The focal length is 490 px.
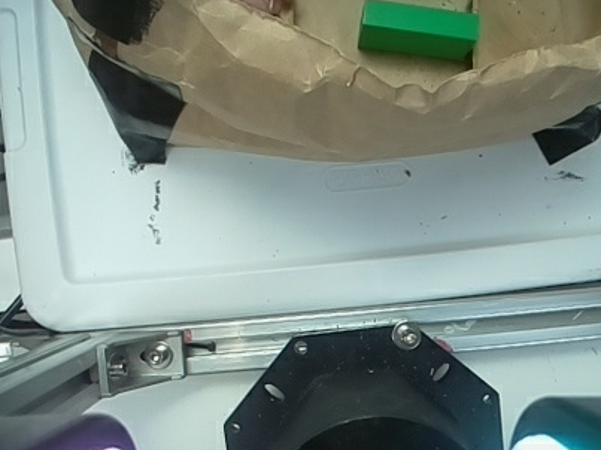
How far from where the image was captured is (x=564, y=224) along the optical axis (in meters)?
0.278

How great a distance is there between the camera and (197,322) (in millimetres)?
280

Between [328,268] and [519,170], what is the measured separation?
0.125m

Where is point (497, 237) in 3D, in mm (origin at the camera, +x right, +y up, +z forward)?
(112, -7, 278)

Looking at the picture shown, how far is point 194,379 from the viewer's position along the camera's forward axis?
277 mm

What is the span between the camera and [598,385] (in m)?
0.264

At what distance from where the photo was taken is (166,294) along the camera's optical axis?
0.915ft

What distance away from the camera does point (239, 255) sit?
0.281 metres

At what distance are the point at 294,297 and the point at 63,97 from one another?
0.183m

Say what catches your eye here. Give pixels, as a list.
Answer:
- brown paper-lined box (307, 103)

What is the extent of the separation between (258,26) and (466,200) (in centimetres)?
17.0

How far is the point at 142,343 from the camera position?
0.272 metres

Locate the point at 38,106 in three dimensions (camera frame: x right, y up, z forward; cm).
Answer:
(-15.6, 7.1, 29.5)

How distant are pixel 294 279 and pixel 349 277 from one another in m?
0.031

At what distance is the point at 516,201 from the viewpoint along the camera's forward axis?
281 mm
